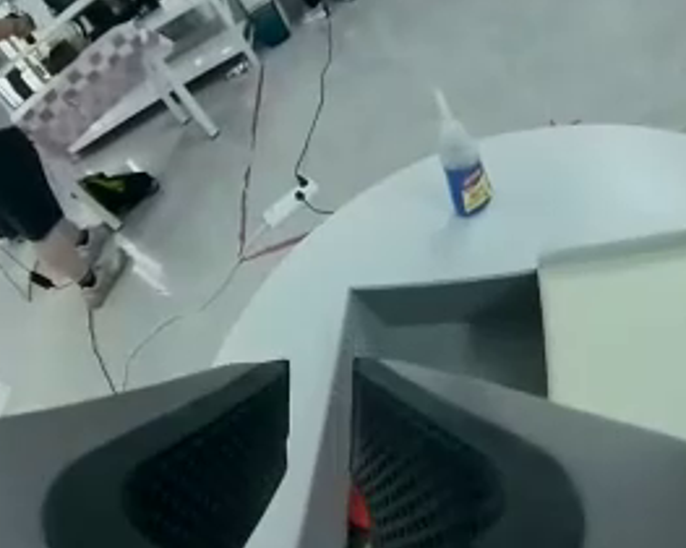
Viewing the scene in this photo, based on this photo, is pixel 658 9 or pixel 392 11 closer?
pixel 658 9

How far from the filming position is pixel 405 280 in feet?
0.965

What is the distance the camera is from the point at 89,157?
115.37 inches

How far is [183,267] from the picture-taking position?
155.4 cm

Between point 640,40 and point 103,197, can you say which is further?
point 103,197

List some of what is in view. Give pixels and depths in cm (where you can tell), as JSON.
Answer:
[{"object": "small glue bottle", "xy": [462, 170], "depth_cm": 25.3}, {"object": "screwdriver", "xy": [353, 515]}]

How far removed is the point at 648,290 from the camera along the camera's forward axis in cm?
15.9

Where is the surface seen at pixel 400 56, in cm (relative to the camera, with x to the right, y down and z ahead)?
(29.1, -103.4, 170.7)

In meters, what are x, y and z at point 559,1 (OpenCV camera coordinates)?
(1.032, -1.189, 1.419)

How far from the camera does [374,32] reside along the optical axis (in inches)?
77.14

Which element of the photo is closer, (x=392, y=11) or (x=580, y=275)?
(x=580, y=275)

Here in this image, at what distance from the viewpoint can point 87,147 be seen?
3176 mm

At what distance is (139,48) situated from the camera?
4.931 ft

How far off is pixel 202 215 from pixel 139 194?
1.959 feet

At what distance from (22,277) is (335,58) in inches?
97.00

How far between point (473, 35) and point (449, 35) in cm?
12.5

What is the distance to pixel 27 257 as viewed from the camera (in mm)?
2377

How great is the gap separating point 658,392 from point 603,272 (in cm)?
5.9
